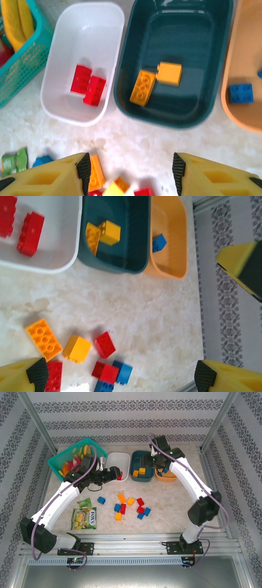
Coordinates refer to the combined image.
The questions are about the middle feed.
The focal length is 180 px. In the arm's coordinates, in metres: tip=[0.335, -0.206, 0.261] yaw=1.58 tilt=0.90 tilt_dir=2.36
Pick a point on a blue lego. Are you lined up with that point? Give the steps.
Blue lego: pixel (159, 242)
Going straight down, the gripper lands at: (17, 339)
Error right in the picture ≈ 0.310 m
Error up in the picture ≈ 0.250 m
Picture right, in the arm's axes = (cos(yaw), sin(yaw)) = (cos(1.58), sin(1.58)) = (-0.009, 1.000)
Picture up, in the arm's axes = (-sin(yaw), cos(yaw)) = (-1.000, -0.009)
Move = error right * picture right + error up * picture up = 0.310 * (-0.009, 1.000) + 0.250 * (-1.000, -0.009) = (-0.253, 0.308) m
New position = tip + move = (0.335, -0.206) + (-0.253, 0.308) = (0.082, 0.102) m
Length of the move = sqrt((-0.253)^2 + 0.308^2) = 0.399 m
Lined up (within 0.02 m)? 0.399 >= 0.02, so no
